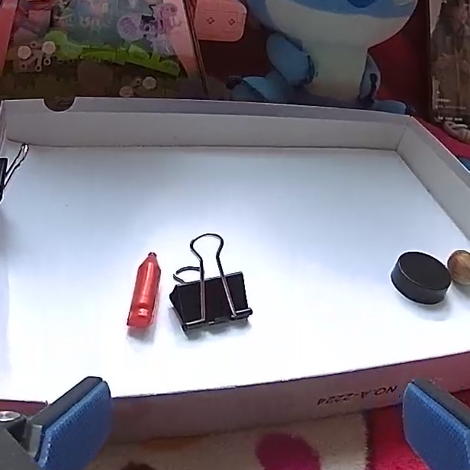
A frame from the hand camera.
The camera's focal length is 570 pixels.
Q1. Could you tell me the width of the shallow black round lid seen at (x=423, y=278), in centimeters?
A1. ~3.2 cm

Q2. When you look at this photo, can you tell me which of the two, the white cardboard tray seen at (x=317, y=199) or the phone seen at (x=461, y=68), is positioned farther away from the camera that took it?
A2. the phone

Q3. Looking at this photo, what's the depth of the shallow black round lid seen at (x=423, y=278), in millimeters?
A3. ~303 mm

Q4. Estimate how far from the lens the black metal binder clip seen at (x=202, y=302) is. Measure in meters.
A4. ~0.252 m

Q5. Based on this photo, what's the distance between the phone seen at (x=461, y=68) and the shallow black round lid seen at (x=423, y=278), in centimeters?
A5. ~31.0 cm

